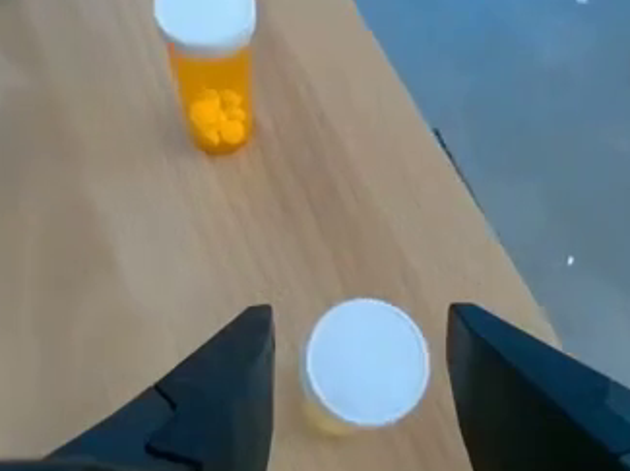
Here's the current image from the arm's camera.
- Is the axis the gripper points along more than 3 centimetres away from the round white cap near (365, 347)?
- no
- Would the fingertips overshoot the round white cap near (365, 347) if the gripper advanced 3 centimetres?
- yes
